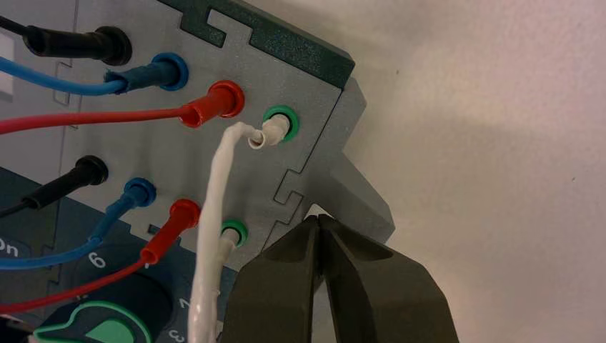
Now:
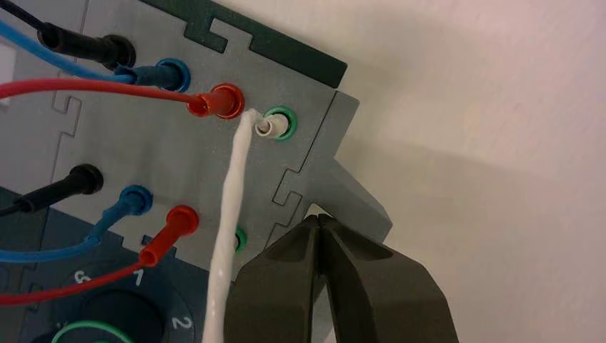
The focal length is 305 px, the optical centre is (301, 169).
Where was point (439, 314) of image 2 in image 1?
on the gripper
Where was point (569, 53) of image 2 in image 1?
out of view
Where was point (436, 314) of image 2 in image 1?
on the gripper
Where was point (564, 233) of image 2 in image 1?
out of view
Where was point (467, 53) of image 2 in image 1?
out of view
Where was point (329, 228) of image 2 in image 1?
on the gripper
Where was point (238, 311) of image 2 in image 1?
on the gripper
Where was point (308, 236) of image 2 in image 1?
on the gripper
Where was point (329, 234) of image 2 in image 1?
on the gripper
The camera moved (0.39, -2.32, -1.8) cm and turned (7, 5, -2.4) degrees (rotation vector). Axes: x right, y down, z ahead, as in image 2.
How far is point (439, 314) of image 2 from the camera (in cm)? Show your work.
Match in image 1: it moves with the camera, so can't triangulate
Depth by eye ≈ 7.0 cm
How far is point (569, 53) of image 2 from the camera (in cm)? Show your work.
Match in image 1: out of view, so can't triangulate
Depth by eye ≈ 18.2 cm
